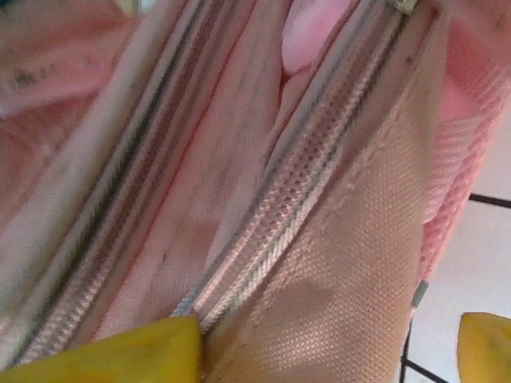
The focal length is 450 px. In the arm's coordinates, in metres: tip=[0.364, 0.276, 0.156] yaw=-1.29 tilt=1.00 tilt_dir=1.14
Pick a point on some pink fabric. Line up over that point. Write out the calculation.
Pink fabric: pixel (341, 257)
Spot straight below the gripper: (327, 337)
Offset right in the picture ~ 0.004 m
Offset up in the picture ~ 0.017 m
Picture right, in the arm's axes = (cos(yaw), sin(yaw)) = (cos(-1.29), sin(-1.29)) = (0.277, -0.961)
Picture up, in the arm's axes = (-sin(yaw), cos(yaw)) = (0.961, 0.277)
Move = offset right * picture right + offset up * picture up = 0.004 * (0.277, -0.961) + 0.017 * (0.961, 0.277) = (0.017, 0.001) m
Target = tip + move = (0.364, 0.276) + (0.017, 0.001) = (0.381, 0.277) m
Length of the move = sqrt(0.017**2 + 0.001**2) = 0.017 m
Lined up already (within 0.02 m)? 0.017 < 0.02, so yes
